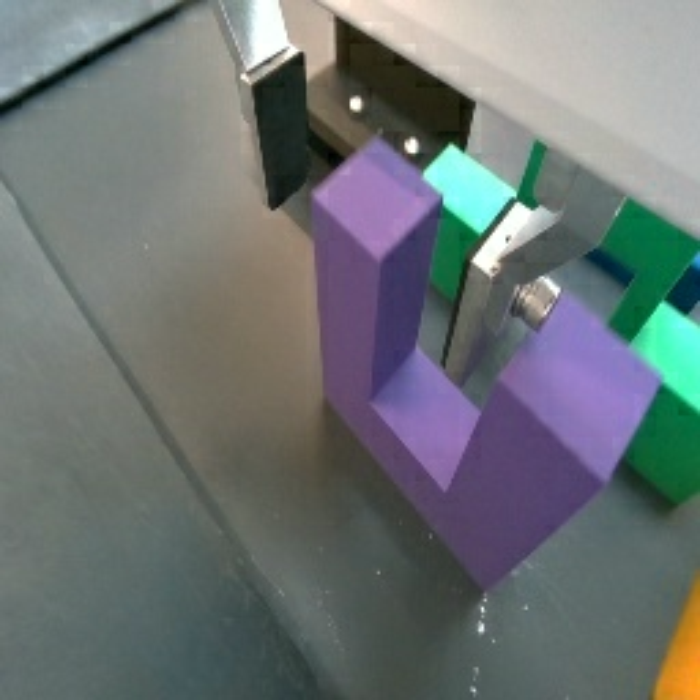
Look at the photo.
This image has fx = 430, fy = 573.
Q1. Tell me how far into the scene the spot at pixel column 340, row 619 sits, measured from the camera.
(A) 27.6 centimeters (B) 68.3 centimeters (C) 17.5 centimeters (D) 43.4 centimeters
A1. C

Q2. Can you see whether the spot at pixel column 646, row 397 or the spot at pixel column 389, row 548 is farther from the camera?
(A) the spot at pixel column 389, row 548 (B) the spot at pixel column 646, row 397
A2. A

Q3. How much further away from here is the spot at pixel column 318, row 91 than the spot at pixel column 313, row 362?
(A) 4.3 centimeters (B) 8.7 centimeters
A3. B

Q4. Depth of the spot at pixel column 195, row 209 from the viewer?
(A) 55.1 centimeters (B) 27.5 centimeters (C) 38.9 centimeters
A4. B

